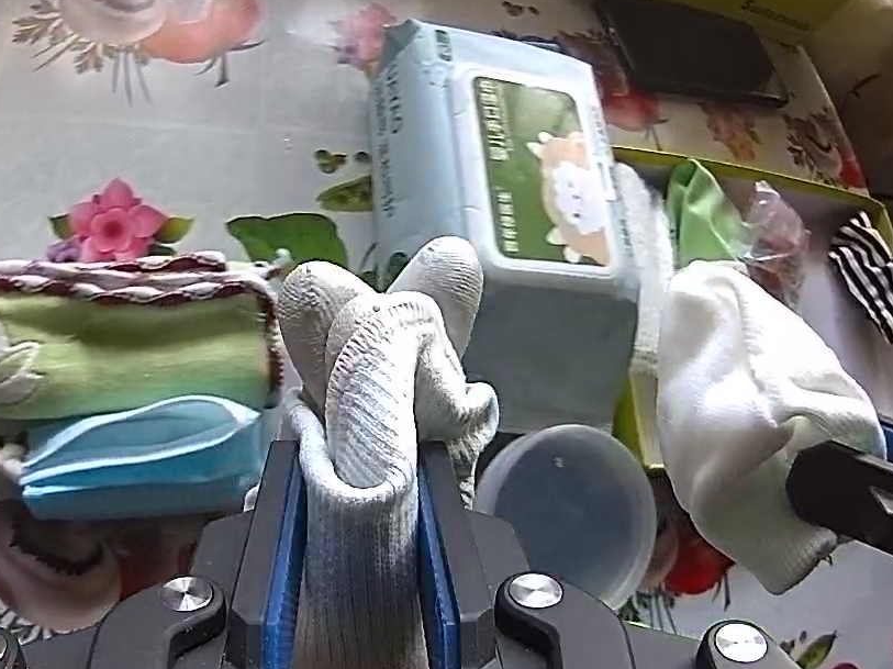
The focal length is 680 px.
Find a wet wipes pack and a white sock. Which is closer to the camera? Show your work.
Wet wipes pack: pixel (492, 146), depth ≈ 24.5 cm
White sock: pixel (754, 389), depth ≈ 12.5 cm
Compare the depths: 12.5 < 24.5
Closer to the camera: white sock
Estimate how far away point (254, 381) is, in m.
0.226
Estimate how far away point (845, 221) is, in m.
0.381
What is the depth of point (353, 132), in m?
0.309
